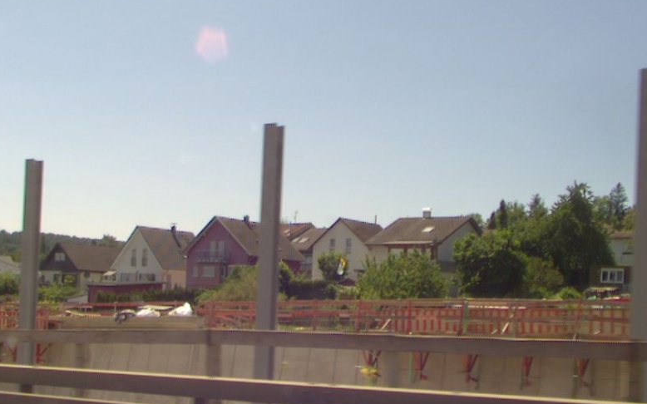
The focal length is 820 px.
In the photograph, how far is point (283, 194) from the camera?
11894 millimetres

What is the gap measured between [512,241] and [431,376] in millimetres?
50118

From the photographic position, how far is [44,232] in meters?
14.3

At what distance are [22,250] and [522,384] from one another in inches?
837

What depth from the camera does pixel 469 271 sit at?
7844 cm

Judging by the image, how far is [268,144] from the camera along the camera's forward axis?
38.9ft

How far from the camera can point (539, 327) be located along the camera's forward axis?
29978 mm

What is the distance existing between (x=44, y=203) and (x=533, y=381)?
69.3 feet

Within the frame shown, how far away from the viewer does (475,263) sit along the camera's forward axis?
78.4 m

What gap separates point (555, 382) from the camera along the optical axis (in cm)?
2961

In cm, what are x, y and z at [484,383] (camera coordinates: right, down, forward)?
(604, 660, 3074)

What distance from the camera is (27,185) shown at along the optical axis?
46.4 ft

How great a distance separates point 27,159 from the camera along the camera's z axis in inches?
556

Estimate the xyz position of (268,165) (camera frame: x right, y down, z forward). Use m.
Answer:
(-0.81, -0.49, 11.79)

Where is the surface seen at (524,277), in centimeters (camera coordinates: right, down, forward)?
(1915, 704, 7971)
